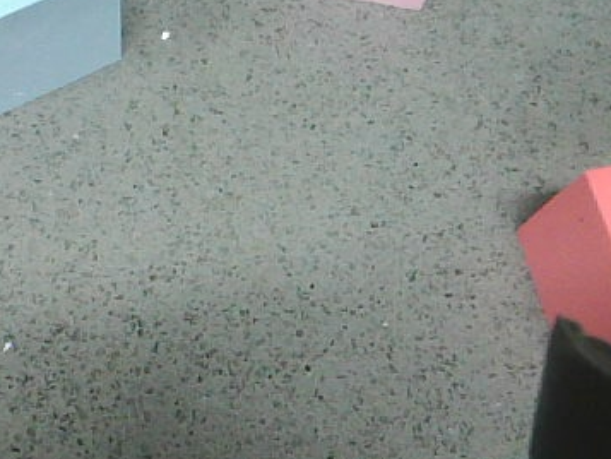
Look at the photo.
Please determine whether the spot at (163, 266) is closer to the camera than the spot at (500, 91). Return JSON. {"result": true}
So is the spot at (416, 131) further from the camera than 260 mm, would you say? Return JSON. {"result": true}
What's the camera's distance to the spot at (389, 315)? (Unit: millimeters) Return JSON. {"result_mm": 334}
Estimate the camera's range to the spot at (447, 326). (Unit: millimeters) Return JSON. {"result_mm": 337}
In three-dimensional space, how far apart are the spot at (587, 0) and the spot at (252, 216)? (Unit: millimeters) Return JSON. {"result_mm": 201}
The spot at (587, 0) — depth? (Unit: millimeters) Return JSON. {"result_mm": 411}
